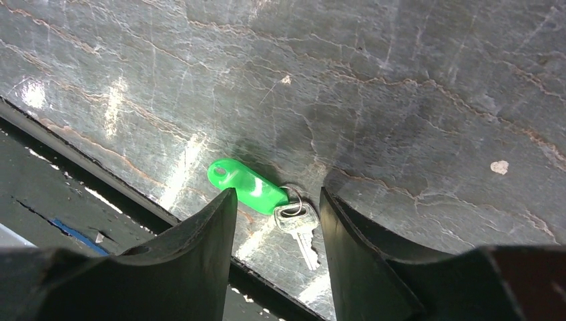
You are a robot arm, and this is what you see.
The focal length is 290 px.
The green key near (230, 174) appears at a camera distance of 0.15 metres.
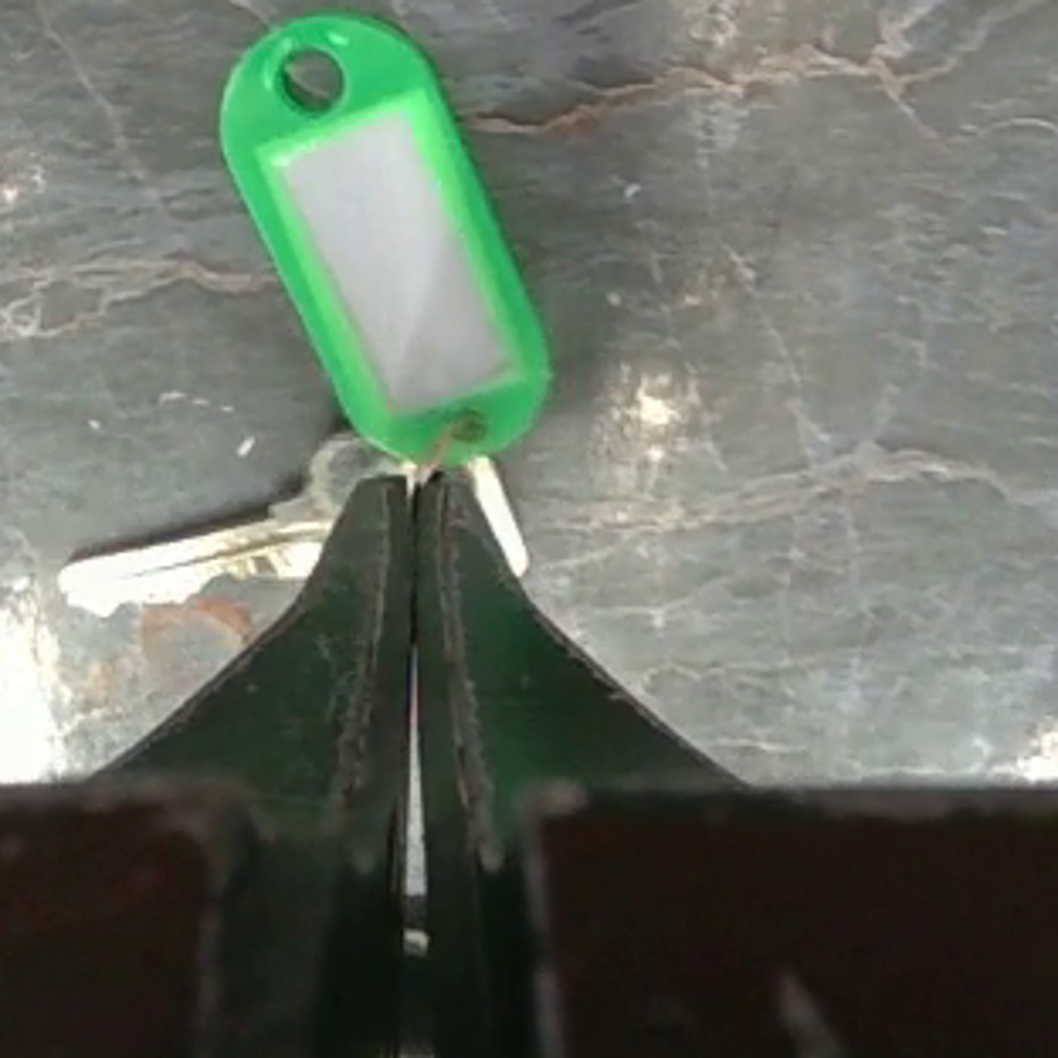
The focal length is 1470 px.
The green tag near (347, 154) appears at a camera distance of 0.14 metres.
